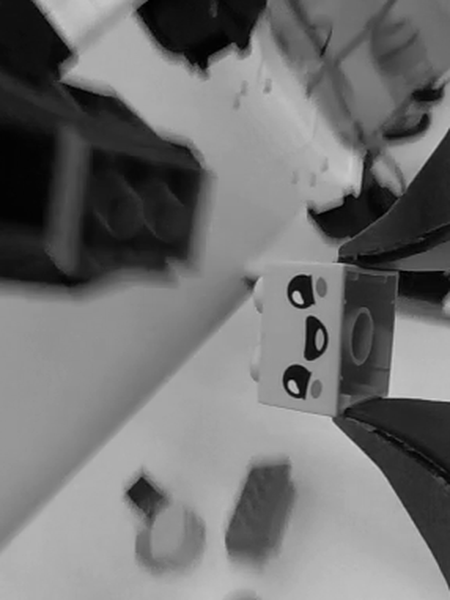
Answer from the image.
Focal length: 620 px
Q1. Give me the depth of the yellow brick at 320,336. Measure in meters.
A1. 0.130 metres

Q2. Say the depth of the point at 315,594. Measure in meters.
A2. 0.473 metres

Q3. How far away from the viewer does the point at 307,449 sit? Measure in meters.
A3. 0.600 metres

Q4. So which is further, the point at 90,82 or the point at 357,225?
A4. the point at 90,82

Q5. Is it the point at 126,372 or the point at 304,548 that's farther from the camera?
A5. the point at 126,372

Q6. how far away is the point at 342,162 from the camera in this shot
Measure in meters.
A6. 0.623 metres

